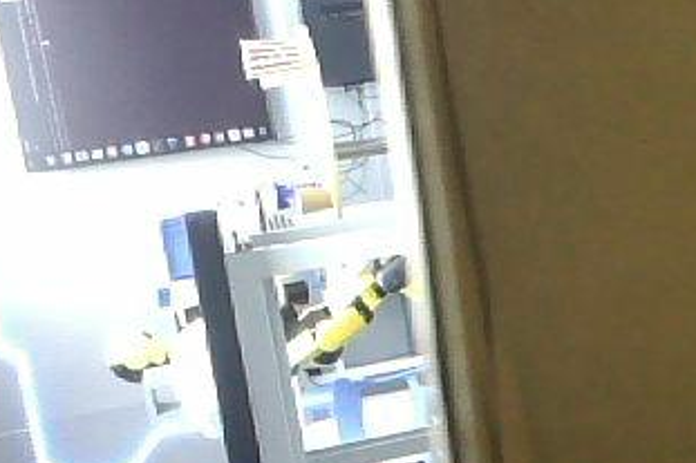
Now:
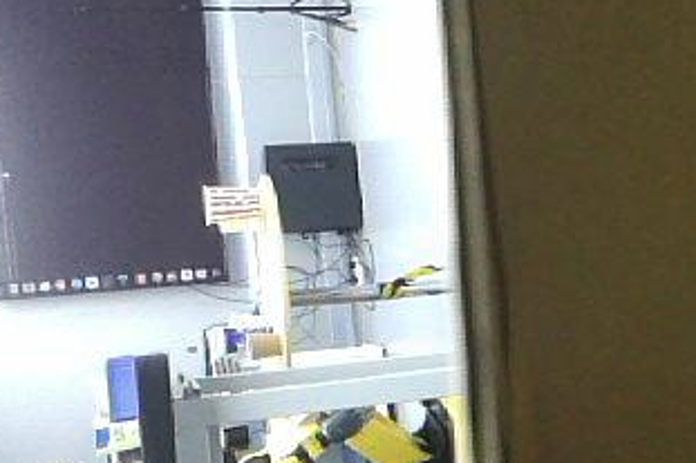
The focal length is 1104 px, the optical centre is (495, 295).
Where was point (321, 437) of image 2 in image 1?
[377, 288]
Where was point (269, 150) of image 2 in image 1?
[304, 0]
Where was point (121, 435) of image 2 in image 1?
[183, 293]
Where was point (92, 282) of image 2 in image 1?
[143, 148]
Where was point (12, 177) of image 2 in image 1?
[52, 44]
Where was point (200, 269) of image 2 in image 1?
[246, 128]
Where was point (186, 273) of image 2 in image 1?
[234, 134]
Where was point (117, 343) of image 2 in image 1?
[169, 206]
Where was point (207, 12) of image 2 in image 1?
out of view
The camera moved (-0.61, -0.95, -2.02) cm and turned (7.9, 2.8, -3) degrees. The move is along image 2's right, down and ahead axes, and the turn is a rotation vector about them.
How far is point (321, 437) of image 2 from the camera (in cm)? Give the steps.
In image 1: (377, 288)
Lens distortion: small
Without the rotation = (377, 288) rotated by (-7.9, -2.8, 3) degrees = (317, 434)
Shift in x = 317 − 321 = -4 px, too small to triangulate
Depth by eye ≈ 341.8 cm
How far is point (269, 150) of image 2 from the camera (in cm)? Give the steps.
In image 1: (304, 0)
Lens distortion: small
Without the rotation = (304, 0) rotated by (-7.9, -2.8, 3) degrees = (265, 146)
Shift in x = 265 − 269 = -4 px, too small to triangulate
Depth by eye ≈ 539.6 cm
